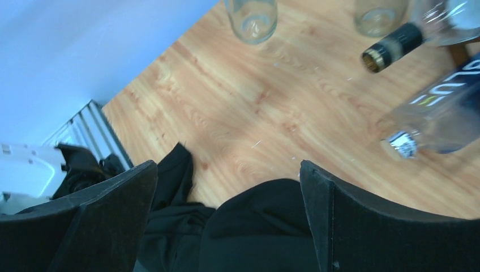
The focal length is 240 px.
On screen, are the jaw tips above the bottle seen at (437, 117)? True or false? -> False.
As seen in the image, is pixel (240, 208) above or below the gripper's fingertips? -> Below.
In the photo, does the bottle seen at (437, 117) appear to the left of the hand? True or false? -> False.
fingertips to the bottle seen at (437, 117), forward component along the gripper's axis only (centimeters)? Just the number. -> 10.2
